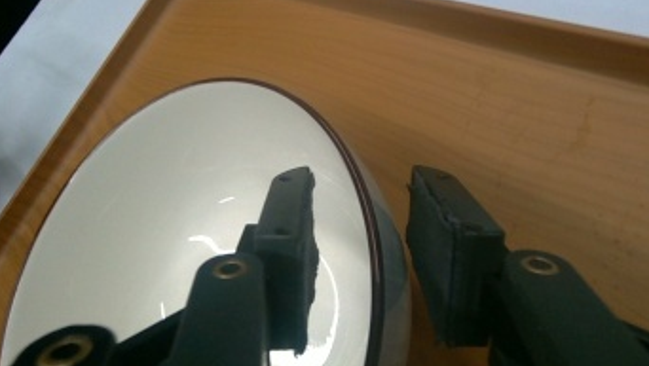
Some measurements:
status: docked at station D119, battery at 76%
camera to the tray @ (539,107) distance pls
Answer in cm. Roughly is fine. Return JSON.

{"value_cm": 13}

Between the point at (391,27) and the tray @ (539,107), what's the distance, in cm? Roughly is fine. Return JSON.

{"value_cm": 7}

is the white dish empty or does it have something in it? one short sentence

the white dish looks empty.

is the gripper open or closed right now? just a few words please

open, around the dish's rim

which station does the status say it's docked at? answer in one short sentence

it's docked at station D119.

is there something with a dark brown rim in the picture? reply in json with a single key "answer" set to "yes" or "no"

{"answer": "yes"}

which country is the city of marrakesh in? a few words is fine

morocco, in north africa

